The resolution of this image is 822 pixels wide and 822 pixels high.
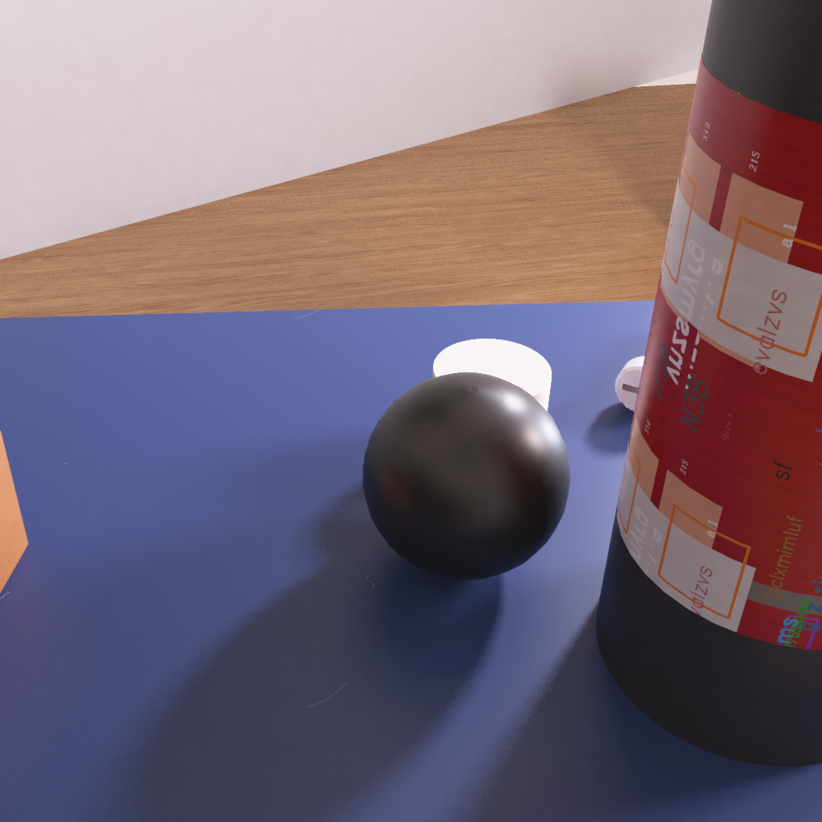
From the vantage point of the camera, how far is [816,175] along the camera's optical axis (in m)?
0.17

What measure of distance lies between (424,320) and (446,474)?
0.16 metres

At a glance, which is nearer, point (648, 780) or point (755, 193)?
point (755, 193)

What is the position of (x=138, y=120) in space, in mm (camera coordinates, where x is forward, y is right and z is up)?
(3593, -950, 1013)

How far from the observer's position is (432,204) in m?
3.99

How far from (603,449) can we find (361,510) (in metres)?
0.09

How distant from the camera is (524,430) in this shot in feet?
0.86

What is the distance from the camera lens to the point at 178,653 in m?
0.27

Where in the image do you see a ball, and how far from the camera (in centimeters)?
[466,476], 25.5 centimeters

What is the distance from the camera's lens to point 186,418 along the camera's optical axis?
1.148 ft

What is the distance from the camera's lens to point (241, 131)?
152.86 inches

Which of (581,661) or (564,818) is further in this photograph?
(581,661)

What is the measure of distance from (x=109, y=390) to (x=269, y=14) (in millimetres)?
3683

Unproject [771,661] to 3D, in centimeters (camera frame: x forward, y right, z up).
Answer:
(22.3, 7.8, -5.4)

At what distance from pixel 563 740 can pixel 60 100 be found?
138.87 inches

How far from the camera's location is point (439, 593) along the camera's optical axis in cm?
28.6

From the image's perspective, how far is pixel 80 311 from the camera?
3230 mm

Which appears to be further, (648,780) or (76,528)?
(76,528)
